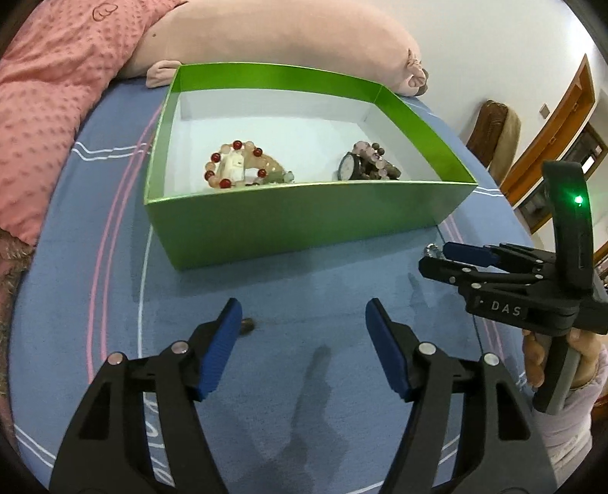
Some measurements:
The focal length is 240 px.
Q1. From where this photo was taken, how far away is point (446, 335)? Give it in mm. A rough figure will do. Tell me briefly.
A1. Roughly 171 mm.

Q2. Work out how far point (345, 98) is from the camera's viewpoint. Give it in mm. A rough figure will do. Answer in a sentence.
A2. That's 274 mm.

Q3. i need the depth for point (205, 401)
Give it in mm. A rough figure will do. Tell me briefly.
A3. Roughly 107 mm from the viewpoint.

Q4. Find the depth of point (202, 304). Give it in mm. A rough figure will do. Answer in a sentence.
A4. I'd say 139 mm.

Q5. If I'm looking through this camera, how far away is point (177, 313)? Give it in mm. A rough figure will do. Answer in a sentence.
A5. I'd say 131 mm.

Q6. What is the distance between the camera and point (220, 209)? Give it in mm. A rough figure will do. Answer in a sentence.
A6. It's 107 mm away.

